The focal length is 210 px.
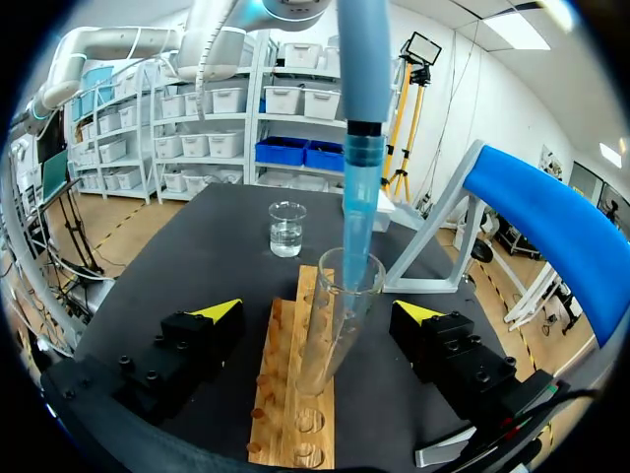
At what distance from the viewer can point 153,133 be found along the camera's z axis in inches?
57.79

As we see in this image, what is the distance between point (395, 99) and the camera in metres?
1.381

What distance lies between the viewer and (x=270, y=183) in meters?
1.925

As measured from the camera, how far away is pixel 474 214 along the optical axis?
0.246m

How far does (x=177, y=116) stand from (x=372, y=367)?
230.3 centimetres

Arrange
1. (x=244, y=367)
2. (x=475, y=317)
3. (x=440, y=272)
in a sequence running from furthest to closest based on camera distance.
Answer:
(x=440, y=272) > (x=475, y=317) > (x=244, y=367)

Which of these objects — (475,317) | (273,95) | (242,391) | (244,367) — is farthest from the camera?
(273,95)

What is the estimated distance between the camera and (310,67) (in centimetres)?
127.9

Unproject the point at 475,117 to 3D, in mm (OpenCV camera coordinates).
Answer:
(1994, -1430, 1786)

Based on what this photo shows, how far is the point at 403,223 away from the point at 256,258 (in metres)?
0.354

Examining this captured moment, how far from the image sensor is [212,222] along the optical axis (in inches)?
16.97

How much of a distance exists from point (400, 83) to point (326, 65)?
2.008ft

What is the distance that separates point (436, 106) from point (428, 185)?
990mm

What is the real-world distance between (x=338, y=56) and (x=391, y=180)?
122.3cm

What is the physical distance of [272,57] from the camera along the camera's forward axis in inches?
55.52

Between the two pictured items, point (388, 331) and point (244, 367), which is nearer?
point (244, 367)

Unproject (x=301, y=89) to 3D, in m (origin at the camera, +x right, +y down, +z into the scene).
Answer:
(-0.134, -1.071, 1.316)

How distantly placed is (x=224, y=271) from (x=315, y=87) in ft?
6.689

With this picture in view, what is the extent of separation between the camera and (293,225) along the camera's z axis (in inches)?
13.26

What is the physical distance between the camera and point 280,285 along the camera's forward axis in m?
0.314

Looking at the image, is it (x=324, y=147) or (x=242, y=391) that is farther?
(x=324, y=147)

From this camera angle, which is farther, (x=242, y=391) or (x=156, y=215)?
(x=156, y=215)

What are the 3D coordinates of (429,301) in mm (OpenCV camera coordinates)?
(194, 125, 314)
